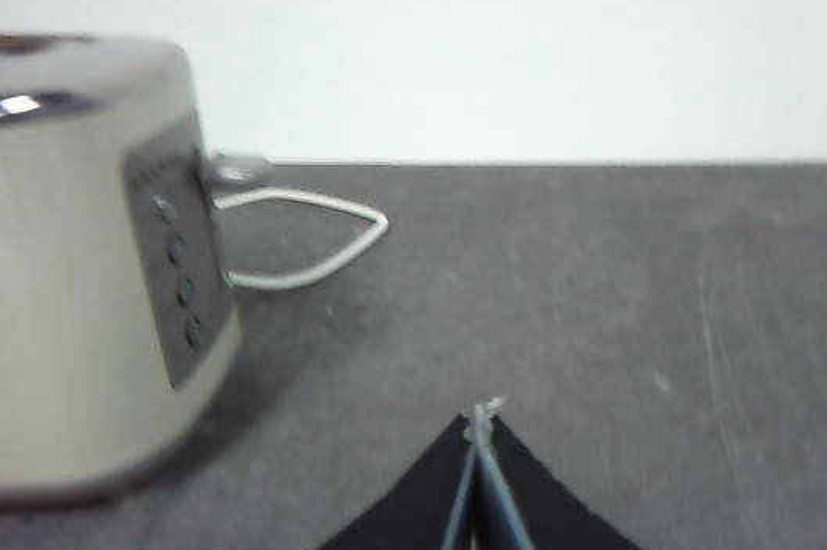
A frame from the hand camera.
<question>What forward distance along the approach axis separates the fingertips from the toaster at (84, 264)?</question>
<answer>13.3cm more.</answer>
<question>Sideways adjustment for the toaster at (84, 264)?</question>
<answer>Estimate: 14.9cm to the left.</answer>
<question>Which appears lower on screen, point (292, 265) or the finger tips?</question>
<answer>In the image, the finger tips appear lower than point (292, 265).</answer>
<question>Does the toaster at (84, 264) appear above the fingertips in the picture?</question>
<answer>Yes.</answer>
